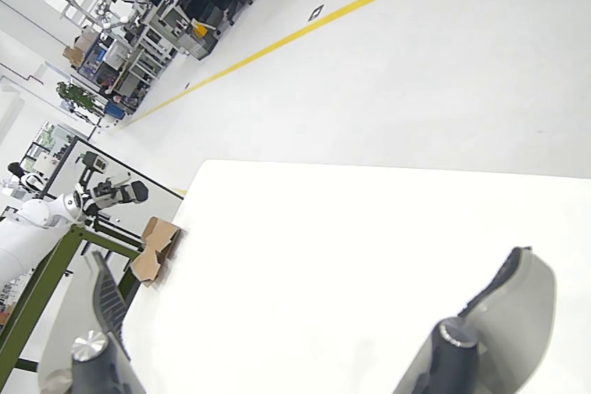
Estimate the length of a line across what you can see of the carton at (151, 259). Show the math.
Physical size ~ 15.6 cm
Edge pixels: (141, 283), (168, 222)
Size in pixels = sqrt((168 - 141)**2 + (283 - 222)**2) = 67 px
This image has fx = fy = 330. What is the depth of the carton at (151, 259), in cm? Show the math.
Depth = focal length * physical size / size in pixels = 330 * 15.6 / 67 = 76.8 cm
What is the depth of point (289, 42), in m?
2.552
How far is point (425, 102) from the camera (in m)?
1.304
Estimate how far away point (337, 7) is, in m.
2.233
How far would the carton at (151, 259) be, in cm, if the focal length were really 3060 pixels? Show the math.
Depth = focal length * physical size / size in pixels = 3060 * 15.6 / 67 = 712.5 cm
